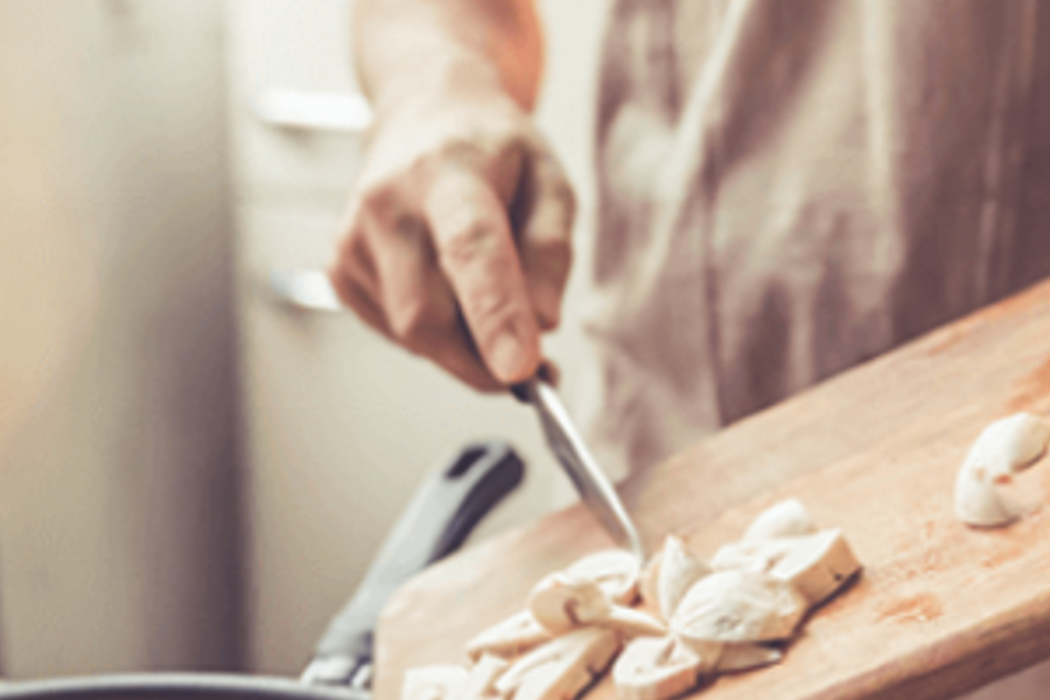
the kitchen knife at (579, 463) z-depth (inches): 27.3
lens-to-point (848, 589) distance (inches): 23.4
point (869, 173) range from camera (inches): 31.2
